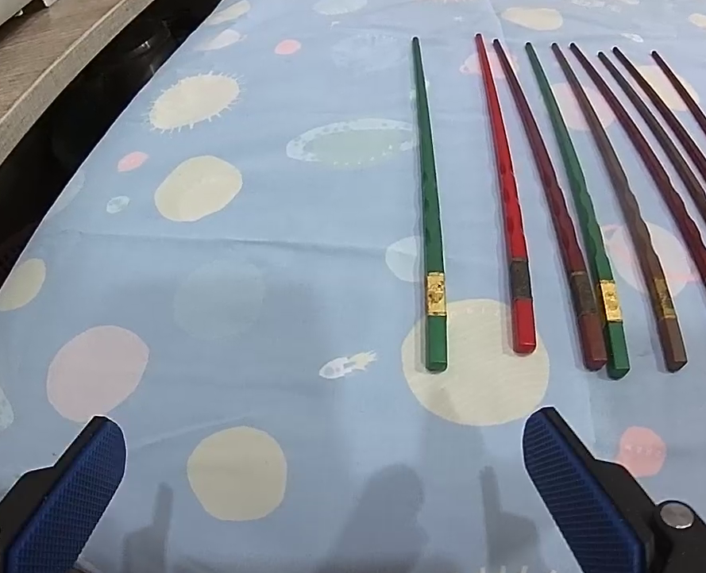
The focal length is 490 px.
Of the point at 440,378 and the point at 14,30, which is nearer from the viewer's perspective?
the point at 440,378

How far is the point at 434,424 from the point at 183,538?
9.4 cm

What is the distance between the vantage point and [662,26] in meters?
0.314

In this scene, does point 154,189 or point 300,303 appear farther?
point 154,189

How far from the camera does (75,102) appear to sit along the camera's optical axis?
0.529 metres

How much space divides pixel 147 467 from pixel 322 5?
366 mm

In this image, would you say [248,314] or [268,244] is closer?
[248,314]

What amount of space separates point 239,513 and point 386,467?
51 millimetres

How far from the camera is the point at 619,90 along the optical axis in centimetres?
26.0

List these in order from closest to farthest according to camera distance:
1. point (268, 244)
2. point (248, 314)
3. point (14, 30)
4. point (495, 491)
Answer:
point (495, 491) → point (248, 314) → point (268, 244) → point (14, 30)

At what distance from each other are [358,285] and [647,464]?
0.132 m

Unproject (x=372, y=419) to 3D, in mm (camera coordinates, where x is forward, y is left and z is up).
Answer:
(164, -7, -46)

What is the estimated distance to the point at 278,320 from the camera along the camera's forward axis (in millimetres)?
190

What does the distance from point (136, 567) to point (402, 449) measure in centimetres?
10.2

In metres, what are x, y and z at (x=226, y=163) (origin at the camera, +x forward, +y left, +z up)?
(0.250, 0.067, 0.066)

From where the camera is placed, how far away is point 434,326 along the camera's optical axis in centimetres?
17.8

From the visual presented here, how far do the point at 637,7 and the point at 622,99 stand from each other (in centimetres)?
18.2

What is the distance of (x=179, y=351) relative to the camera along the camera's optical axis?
0.186 m

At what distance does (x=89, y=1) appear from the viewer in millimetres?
295

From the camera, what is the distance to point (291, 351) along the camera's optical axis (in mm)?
182

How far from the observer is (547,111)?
25.1 cm

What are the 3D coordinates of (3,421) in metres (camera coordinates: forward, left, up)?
(0.170, 0.153, -0.062)

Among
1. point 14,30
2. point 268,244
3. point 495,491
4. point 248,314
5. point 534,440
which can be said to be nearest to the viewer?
point 534,440
